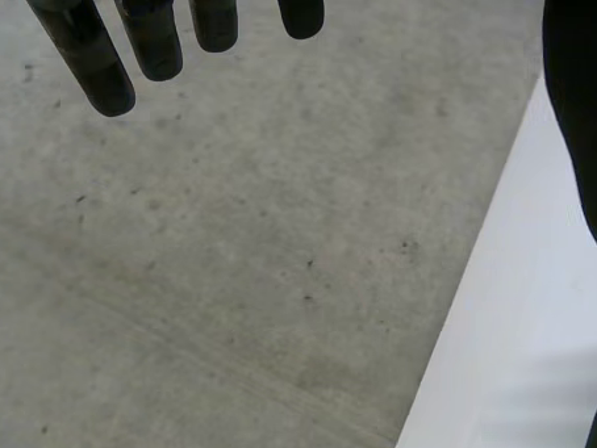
- What distance separates the point at (132, 376) from the camera, in cm?
= 52.0
- Estimate depth: the point at (366, 143). [cm]
= 65.3
- Give me the depth of the point at (382, 142). [cm]
= 65.6
